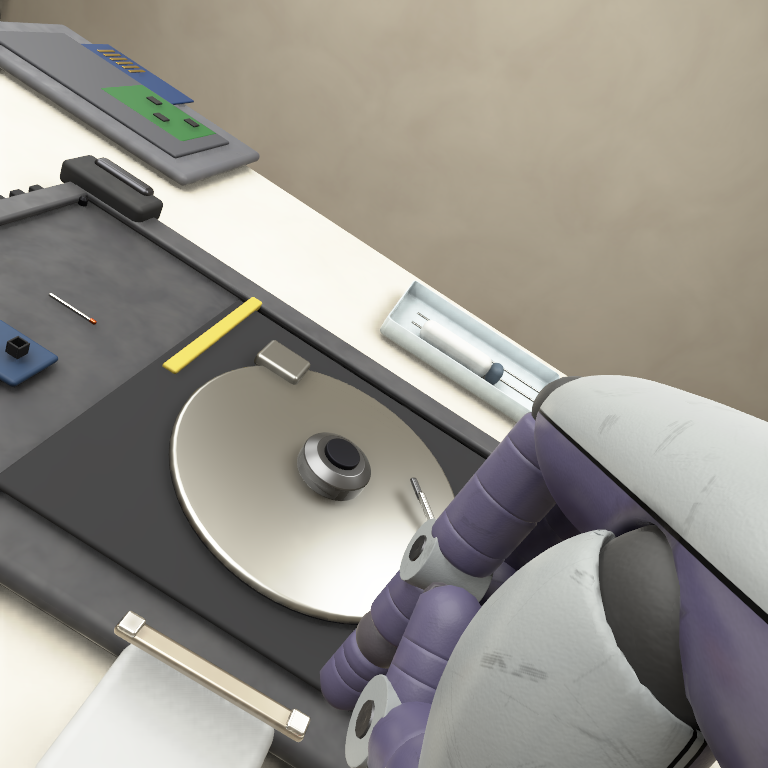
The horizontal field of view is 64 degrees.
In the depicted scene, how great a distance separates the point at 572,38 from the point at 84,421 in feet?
7.535

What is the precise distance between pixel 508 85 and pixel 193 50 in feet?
4.398

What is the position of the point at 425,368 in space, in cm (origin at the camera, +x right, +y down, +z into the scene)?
(7.0, -2.6, 103.8)

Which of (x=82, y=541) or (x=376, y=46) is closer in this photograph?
(x=82, y=541)

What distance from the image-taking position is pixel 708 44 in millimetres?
2115

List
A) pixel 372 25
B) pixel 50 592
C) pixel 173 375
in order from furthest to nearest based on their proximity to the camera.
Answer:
pixel 372 25, pixel 173 375, pixel 50 592

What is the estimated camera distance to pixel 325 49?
2.458m

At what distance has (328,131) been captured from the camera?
2605 mm

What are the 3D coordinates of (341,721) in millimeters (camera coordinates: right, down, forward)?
(-34, 273, 495)

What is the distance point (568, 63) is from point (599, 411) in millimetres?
2535

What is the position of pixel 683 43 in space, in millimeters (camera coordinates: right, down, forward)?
(1043, -1186, 2133)

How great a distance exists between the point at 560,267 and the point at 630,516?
266.8 cm

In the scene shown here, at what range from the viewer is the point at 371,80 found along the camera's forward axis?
97.03 inches

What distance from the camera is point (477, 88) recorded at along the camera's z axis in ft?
7.787

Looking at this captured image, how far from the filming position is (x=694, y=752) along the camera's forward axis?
0.071m

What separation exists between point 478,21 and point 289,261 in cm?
172.1

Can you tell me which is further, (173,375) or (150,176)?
(150,176)

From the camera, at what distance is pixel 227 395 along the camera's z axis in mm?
673

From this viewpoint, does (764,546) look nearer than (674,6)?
Yes

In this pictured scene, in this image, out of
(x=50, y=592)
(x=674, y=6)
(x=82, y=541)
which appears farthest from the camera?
(x=674, y=6)

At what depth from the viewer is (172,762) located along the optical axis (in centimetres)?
37.6

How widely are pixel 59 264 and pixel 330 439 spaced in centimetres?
39.2

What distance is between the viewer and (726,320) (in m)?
2.519
